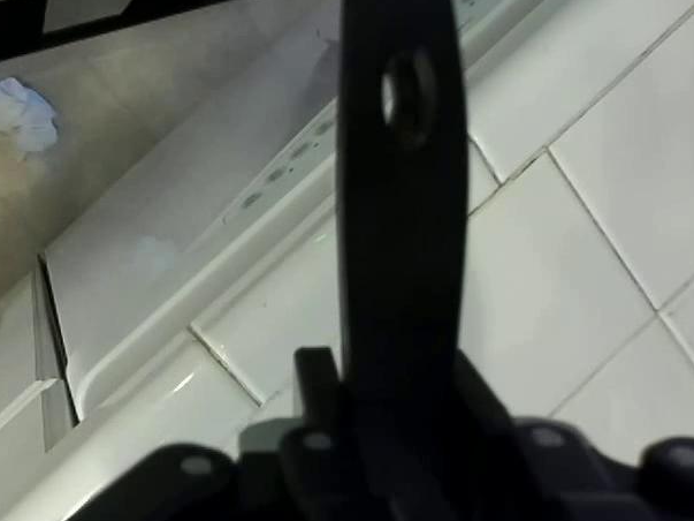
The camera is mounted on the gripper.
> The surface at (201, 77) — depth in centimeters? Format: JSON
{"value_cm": 128.8}
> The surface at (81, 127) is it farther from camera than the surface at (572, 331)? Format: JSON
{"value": true}
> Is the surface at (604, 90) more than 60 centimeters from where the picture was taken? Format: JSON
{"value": false}
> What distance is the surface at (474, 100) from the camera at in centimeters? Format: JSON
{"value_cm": 41.4}
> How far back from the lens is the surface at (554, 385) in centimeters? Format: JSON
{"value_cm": 44.9}
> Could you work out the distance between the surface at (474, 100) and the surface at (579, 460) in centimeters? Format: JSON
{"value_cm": 30.7}
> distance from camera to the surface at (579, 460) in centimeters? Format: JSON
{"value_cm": 12.6}
